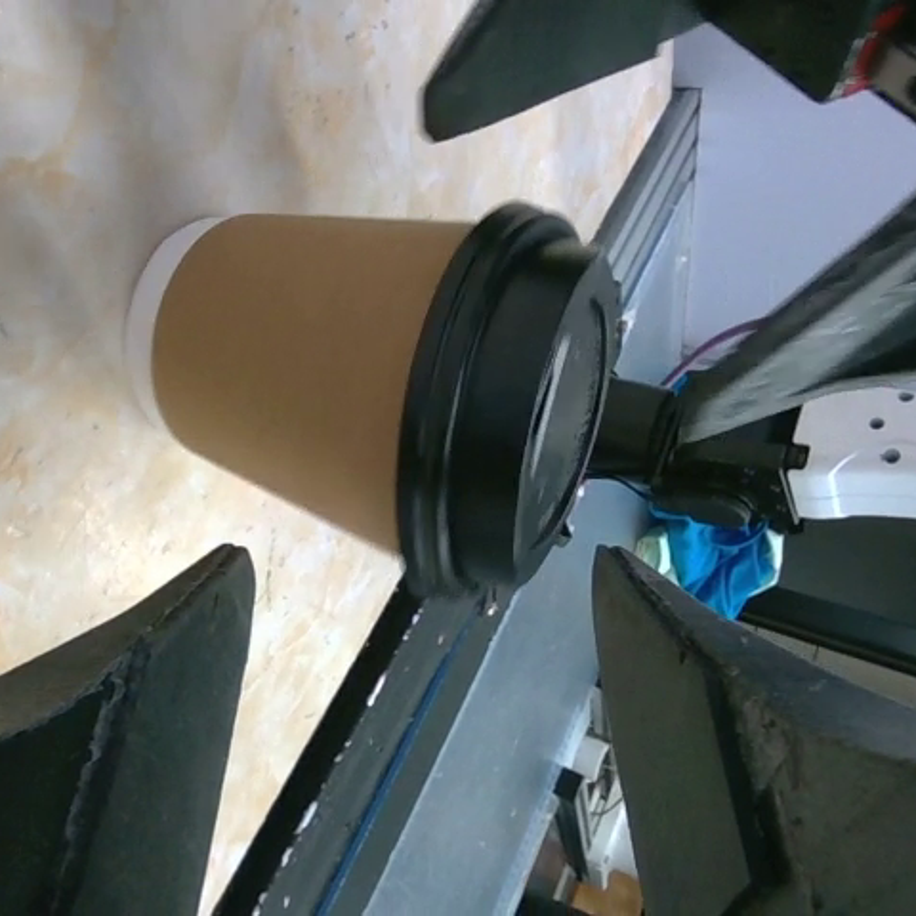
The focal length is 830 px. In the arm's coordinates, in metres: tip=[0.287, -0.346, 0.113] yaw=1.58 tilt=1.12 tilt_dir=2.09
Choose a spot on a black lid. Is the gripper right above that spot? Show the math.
Black lid: pixel (510, 363)
Spot straight below the gripper: (58, 457)
Gap right in the picture ≈ 0.019 m
Gap up in the picture ≈ 0.034 m
Picture right, in the arm's axes = (cos(yaw), sin(yaw)) = (cos(1.58), sin(1.58)) = (-0.009, 1.000)
Picture up, in the arm's axes = (-sin(yaw), cos(yaw)) = (-1.000, -0.009)
Move = gap right × picture right + gap up × picture up = 0.019 × (-0.009, 1.000) + 0.034 × (-1.000, -0.009) = (-0.034, 0.019) m
Target = tip + move = (0.287, -0.346) + (-0.034, 0.019) = (0.253, -0.327) m
Length of the move = √((-0.034)² + 0.019²) = 0.039 m
Lined up (within 0.02 m)? 0.039 ≥ 0.02, so no
